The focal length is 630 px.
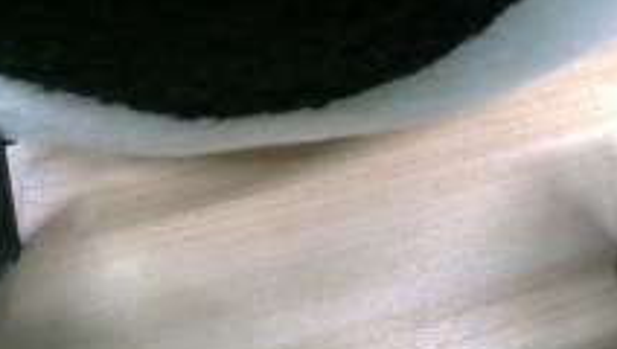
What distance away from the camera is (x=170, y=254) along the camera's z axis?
0.108m

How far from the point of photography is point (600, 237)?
0.112 meters

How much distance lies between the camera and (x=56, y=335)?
10.2 cm

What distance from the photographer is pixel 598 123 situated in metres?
0.119

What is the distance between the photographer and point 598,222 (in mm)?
113

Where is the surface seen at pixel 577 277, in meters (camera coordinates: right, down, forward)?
(0.044, 0.017, 0.110)

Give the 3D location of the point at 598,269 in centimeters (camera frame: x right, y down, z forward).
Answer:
(4.8, 1.5, 11.1)

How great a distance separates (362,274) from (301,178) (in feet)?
0.064

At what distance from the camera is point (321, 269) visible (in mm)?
109

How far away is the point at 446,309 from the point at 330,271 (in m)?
0.020

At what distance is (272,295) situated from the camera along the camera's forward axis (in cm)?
10.6

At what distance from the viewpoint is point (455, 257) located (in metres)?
0.110

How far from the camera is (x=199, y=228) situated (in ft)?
0.359

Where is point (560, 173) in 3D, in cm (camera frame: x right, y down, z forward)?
(4.4, -0.1, 11.5)

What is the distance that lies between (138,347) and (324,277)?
3.2cm

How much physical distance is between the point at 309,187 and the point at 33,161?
5.0cm

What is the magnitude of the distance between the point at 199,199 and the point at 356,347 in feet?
0.117
